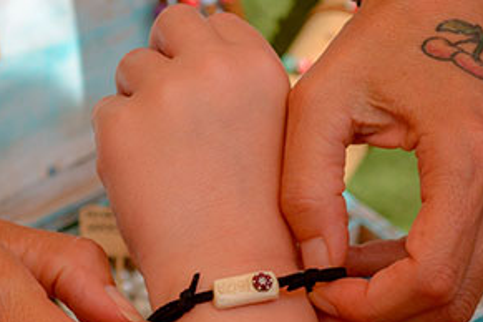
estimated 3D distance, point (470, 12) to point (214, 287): 14.6 centimetres
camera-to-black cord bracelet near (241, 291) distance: 51.4 centimetres
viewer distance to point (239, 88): 55.0 centimetres
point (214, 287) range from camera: 51.6 centimetres
